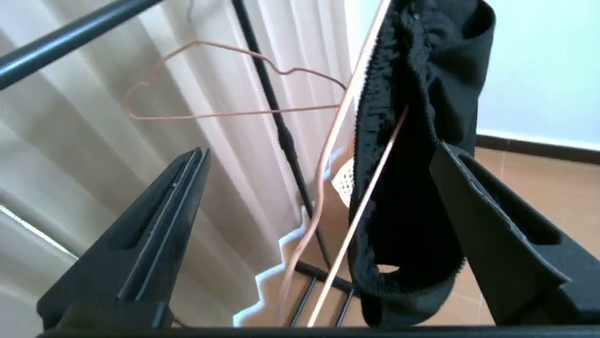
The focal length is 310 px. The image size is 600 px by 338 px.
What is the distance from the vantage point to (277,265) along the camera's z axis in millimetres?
1424

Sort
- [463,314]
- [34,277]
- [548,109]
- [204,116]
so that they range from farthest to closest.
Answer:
[548,109] → [463,314] → [204,116] → [34,277]

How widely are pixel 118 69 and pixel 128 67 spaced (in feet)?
0.076

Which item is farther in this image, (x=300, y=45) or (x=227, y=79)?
(x=300, y=45)

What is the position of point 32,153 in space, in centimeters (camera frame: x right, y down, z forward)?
(-49.5, -3.0, 56.9)

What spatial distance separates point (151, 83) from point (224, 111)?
0.278 m

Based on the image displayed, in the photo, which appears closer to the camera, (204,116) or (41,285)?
(41,285)

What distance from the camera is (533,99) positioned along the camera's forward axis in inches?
53.63

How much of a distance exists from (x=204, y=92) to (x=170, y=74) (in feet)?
0.490

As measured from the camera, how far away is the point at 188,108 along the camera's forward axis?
2.696 ft

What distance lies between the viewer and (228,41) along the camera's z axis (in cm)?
88.3

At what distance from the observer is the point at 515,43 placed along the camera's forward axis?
1.249m

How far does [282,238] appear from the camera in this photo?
1.505 metres

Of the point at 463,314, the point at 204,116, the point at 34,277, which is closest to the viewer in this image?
the point at 34,277

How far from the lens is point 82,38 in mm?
383

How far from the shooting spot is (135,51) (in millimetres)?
681

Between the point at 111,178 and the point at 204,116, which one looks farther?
the point at 204,116

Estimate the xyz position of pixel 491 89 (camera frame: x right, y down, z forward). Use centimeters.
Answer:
(91.5, -37.5, 142.9)

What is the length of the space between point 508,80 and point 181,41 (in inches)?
54.07

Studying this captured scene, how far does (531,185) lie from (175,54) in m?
1.588

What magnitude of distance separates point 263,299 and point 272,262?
0.548 ft

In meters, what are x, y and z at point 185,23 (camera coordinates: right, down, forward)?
(-0.283, -0.371, 0.773)

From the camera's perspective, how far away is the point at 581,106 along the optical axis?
1.288 meters
